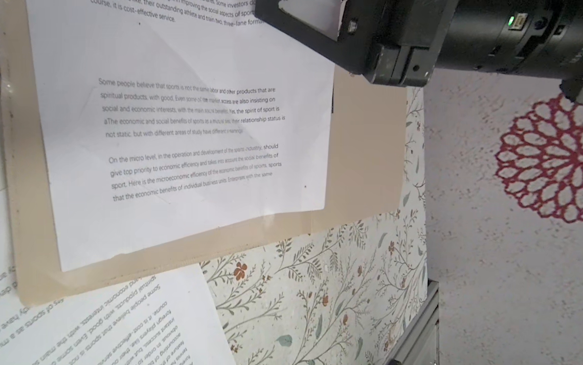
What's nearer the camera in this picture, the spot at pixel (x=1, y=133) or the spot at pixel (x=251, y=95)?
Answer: spot at pixel (x=1, y=133)
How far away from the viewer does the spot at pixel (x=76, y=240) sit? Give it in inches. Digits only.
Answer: 6
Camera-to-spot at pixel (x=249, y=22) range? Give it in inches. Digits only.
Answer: 10
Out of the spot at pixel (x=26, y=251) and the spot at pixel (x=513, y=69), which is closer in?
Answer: spot at pixel (x=26, y=251)
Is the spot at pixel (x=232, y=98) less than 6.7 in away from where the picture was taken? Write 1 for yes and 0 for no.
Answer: 0
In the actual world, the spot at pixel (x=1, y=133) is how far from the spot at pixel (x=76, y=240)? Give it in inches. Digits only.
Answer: 2
